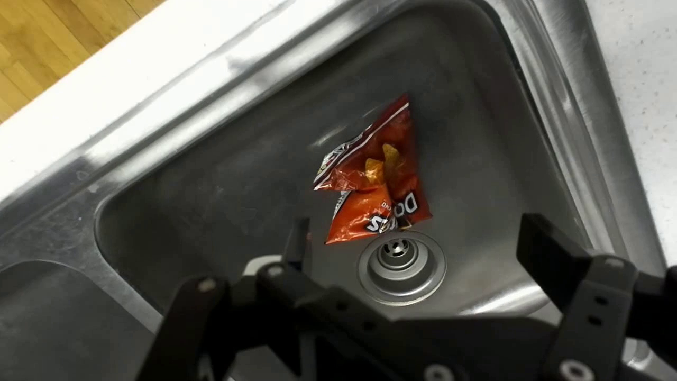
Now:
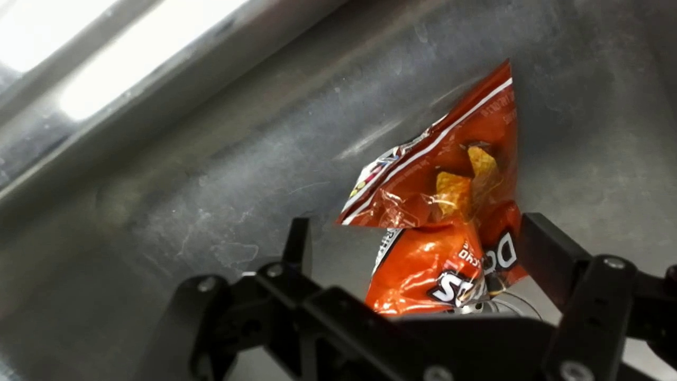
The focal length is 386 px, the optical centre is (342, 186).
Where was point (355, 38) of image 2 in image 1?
[317, 78]
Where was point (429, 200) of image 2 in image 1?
[361, 174]
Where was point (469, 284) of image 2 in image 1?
[386, 220]
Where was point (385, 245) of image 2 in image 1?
[339, 203]
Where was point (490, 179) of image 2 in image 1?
[396, 161]
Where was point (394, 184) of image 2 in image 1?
[342, 165]
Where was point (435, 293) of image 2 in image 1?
[368, 227]
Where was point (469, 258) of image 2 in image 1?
[387, 206]
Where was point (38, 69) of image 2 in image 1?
[176, 120]
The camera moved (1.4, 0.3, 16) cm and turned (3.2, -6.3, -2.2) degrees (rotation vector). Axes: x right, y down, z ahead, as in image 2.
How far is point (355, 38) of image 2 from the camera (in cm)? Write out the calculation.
Match in image 1: (317, 78)
Lens distortion: small
Corrected for the turn = (317, 78) rotated by (-3.2, 6.3, 2.2) degrees = (363, 101)
Parallax in y = 101 - 38 = 63 px
Pixels from centre = 101 - 186 = -85 px
Depth = (focal length * move down - pixels from centre * move ahead) / parallax = (386 * 0.3 - (-85) * 16) / 63 = (115.8 - (-1360)) / 63 = 1475.8 / 63 = 23.4 cm
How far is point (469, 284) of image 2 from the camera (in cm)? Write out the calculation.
Match in image 1: (386, 220)
Lens distortion: small
Corrected for the turn = (386, 220) rotated by (-3.2, 6.3, 2.2) degrees = (428, 245)
Parallax in x = 428 - 469 = -41 px
Pixels from centre = 428 - 342 = 86 px
Depth = (focal length * move right - pixels from centre * move ahead) / parallax = (386 * 1.4 - 86 * 16) / (-41) = (540.4 - 1376) / (-41) = -835.6 / (-41) = 20.4 cm
